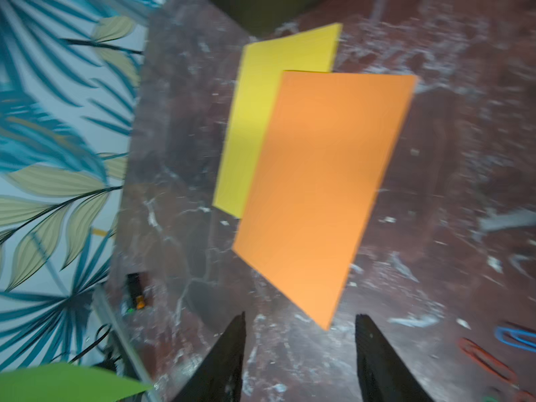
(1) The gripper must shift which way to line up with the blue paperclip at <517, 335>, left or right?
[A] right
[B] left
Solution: A
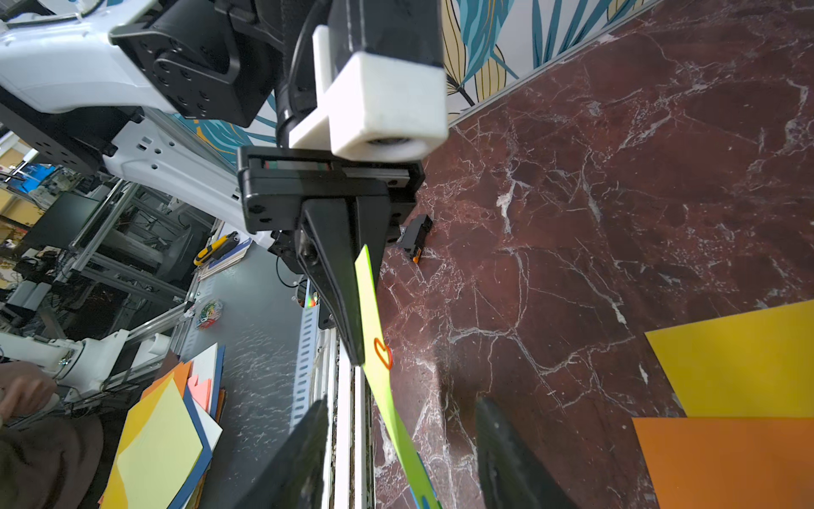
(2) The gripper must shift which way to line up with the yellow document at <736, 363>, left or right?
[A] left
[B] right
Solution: B
